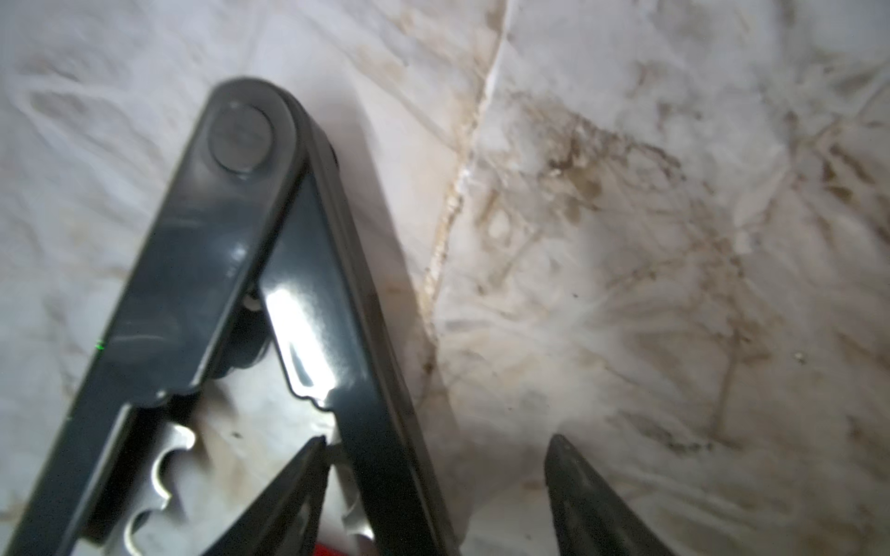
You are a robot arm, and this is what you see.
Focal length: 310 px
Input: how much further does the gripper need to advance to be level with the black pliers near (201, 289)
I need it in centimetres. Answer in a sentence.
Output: The remaining forward travel before the fingers are even with the black pliers near (201, 289) is 0.7 cm.
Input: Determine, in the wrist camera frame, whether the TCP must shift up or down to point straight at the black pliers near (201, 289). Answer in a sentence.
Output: To line up on the black pliers near (201, 289), the camera view shows the gripper should go up.
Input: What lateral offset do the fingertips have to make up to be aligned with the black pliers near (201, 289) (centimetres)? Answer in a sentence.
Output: The lateral move that lines the hand up with the black pliers near (201, 289) is 6.2 cm left.
